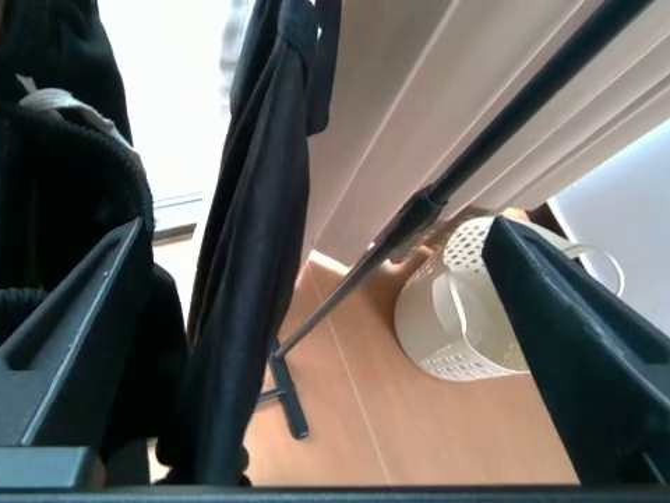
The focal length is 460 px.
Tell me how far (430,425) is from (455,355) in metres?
0.294

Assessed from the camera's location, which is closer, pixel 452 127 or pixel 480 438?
pixel 452 127

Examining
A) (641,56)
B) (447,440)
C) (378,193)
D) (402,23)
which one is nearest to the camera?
(402,23)

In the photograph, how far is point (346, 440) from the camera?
3.801ft

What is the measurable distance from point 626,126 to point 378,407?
3.043ft

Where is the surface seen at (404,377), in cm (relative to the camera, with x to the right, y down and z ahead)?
(18.5, 34.6, 127.8)

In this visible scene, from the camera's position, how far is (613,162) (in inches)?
52.66

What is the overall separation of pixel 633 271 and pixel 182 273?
1249 mm

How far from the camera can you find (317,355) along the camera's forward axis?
1.232 meters

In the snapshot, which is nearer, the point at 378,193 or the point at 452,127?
the point at 452,127

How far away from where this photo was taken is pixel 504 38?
63.4 cm

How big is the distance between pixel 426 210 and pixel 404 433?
918 mm

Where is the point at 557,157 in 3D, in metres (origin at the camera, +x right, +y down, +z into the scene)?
(0.469, -0.201, 1.021)

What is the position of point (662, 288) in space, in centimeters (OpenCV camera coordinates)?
(86.4, 9.9, 130.1)

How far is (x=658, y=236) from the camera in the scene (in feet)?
4.186

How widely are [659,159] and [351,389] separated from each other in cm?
97.7

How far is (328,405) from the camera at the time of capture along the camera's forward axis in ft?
3.880

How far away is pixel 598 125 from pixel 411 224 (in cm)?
64.1

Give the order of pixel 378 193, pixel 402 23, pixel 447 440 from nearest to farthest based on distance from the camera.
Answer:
pixel 402 23 < pixel 378 193 < pixel 447 440

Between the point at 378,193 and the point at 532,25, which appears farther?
the point at 378,193

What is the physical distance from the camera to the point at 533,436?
4.320 feet

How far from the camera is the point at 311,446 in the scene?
1.127 meters

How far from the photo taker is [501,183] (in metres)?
1.086
